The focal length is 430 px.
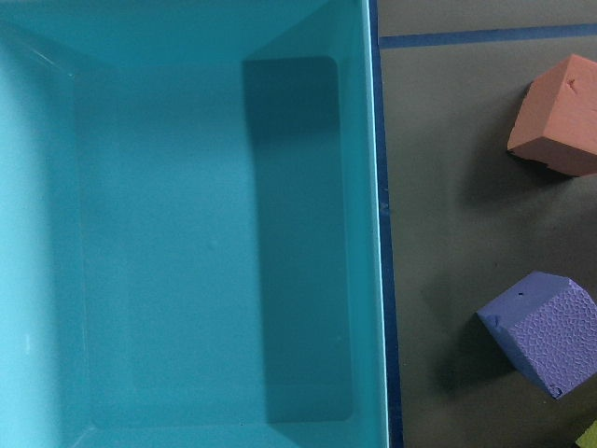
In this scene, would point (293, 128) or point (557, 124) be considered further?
point (293, 128)

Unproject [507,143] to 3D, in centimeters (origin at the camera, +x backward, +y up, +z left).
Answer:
(-35.3, 6.8, -17.0)

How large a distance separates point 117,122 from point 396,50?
23.7 centimetres

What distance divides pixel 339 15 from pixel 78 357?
32.9 cm

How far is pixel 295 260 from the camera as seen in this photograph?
1.173ft

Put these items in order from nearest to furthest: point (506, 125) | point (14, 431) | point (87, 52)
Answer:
point (14, 431)
point (87, 52)
point (506, 125)

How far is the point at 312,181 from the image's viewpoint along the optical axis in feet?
1.17

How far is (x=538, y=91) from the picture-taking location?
33.0 cm

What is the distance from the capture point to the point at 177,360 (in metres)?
0.36

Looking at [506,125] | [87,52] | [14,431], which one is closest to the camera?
[14,431]

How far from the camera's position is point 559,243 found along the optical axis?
0.35 metres

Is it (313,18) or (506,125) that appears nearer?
(313,18)

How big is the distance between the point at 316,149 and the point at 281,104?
47mm

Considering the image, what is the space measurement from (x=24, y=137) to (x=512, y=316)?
1.226 feet

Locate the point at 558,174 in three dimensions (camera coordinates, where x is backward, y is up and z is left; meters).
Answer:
(-0.354, 0.043, -0.212)

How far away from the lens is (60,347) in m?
0.34

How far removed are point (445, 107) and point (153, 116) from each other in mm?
240

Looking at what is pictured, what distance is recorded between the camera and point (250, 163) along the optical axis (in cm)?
35.7

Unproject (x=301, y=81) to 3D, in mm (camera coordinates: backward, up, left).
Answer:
(-355, 118, -2)

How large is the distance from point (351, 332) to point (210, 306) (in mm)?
118

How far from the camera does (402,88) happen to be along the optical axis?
355 millimetres

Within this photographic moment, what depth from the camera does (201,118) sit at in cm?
35.7
